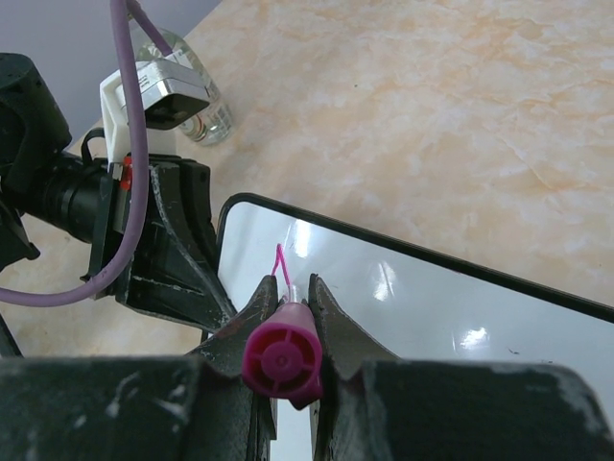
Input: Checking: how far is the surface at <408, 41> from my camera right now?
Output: 45.3 centimetres
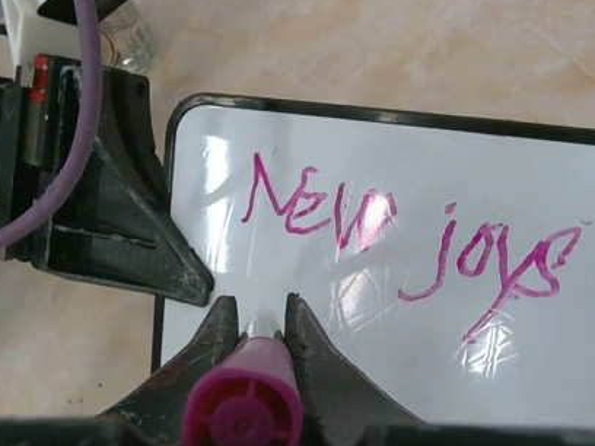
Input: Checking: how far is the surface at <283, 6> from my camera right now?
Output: 49.1 centimetres
